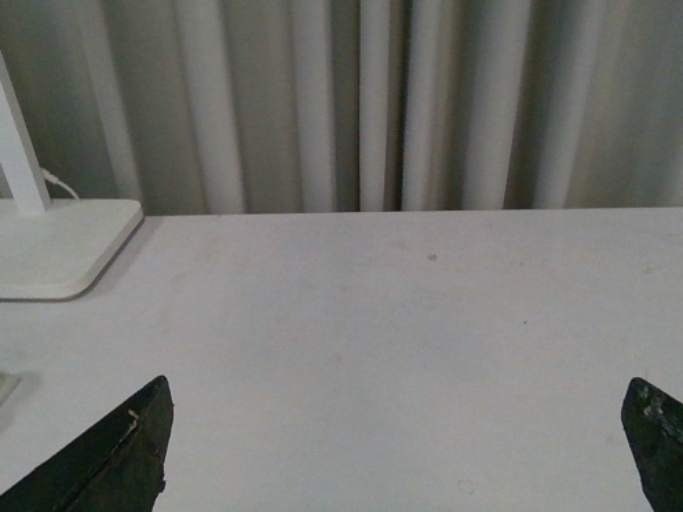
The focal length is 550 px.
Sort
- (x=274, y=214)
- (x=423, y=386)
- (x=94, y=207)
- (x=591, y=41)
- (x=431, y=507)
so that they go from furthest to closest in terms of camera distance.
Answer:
(x=274, y=214), (x=94, y=207), (x=591, y=41), (x=423, y=386), (x=431, y=507)

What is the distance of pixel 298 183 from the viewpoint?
62.8 cm

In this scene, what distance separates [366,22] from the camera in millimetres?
508

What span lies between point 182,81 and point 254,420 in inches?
15.19

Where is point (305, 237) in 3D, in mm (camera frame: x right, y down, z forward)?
(-36, -19, 550)

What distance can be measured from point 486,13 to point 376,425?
0.393 m

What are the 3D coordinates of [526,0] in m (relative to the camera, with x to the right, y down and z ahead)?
(0.166, -0.229, 0.493)

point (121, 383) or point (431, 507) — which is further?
point (121, 383)

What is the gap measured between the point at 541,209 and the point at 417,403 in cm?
34.2

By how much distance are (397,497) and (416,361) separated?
0.367 feet

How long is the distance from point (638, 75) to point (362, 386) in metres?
0.443

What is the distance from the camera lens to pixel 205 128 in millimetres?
573

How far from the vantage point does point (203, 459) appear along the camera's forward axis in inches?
11.89

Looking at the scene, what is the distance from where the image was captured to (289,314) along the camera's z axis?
0.428 metres

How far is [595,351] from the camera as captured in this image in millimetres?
378

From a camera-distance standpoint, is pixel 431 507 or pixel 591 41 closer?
pixel 431 507

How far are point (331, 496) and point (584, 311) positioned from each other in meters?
0.254

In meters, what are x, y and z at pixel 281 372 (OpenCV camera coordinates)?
(-0.040, 0.078, 0.366)

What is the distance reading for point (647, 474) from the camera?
3.60 inches

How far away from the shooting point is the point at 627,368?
361 mm

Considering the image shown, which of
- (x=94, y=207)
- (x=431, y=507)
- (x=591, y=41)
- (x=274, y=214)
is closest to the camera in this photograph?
(x=431, y=507)

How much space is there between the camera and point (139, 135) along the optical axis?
1.920 ft

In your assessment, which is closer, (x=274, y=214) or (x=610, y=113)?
(x=610, y=113)
